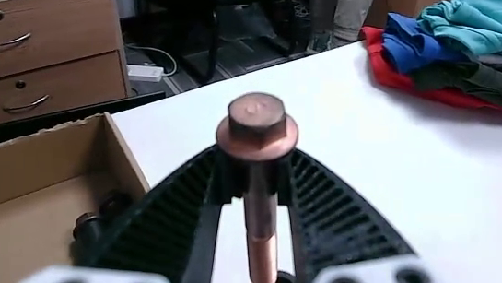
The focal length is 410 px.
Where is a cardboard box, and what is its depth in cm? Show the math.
Location: (51, 176)
Edges: (11, 141), (69, 250)
Apparent size = sqrt((69 - 11)^2 + (250 - 141)^2) = 123 px
Real size: about 8.6 cm
Distance from the camera = focal length * real size / apparent size = 410 * 8.6 / 123 = 28.7 cm
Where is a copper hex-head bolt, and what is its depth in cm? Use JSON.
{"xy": [258, 133], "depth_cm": 11.1}
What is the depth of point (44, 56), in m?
1.06
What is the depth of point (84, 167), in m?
0.33
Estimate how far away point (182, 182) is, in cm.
10.6
